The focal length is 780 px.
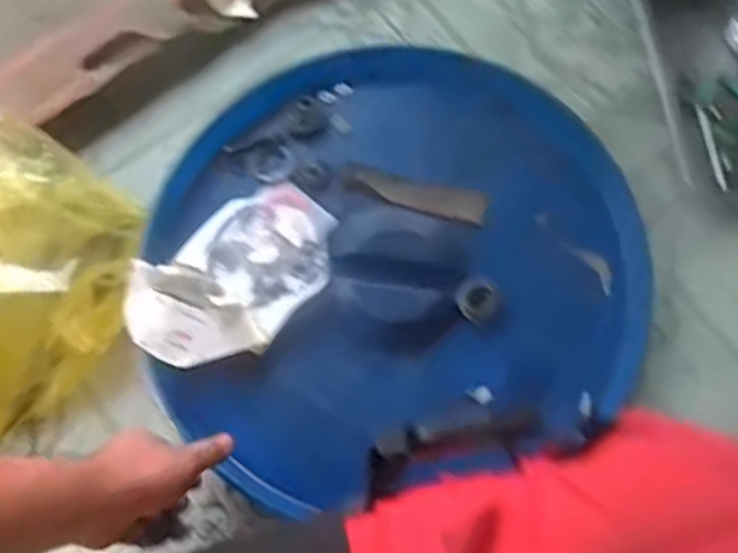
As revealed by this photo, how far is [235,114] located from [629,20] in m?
0.40

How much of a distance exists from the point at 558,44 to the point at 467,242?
9.54 inches

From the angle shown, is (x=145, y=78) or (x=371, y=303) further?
(x=145, y=78)

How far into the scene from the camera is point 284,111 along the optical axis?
30.26 inches

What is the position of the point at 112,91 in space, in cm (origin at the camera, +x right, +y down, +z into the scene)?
(-25.0, -18.1, 77.8)

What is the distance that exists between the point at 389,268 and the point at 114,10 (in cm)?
38.1

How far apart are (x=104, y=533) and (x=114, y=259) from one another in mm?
281

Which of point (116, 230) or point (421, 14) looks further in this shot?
point (421, 14)

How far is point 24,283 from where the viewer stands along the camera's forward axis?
25.91 inches

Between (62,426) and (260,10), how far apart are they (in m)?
0.45

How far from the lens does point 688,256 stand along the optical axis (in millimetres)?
745

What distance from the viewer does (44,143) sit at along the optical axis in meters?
0.72

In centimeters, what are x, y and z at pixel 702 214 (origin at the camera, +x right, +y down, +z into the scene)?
(32.0, -5.9, 73.5)

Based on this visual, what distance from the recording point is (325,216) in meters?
0.74

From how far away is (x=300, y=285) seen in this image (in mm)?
710

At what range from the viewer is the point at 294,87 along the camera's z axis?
2.519 ft

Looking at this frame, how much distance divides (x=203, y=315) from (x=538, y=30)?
44.9 cm

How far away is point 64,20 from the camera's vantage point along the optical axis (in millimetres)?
799

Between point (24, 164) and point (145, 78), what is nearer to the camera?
point (24, 164)

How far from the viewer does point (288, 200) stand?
0.73m

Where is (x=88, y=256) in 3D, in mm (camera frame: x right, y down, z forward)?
(-254, -18, 723)
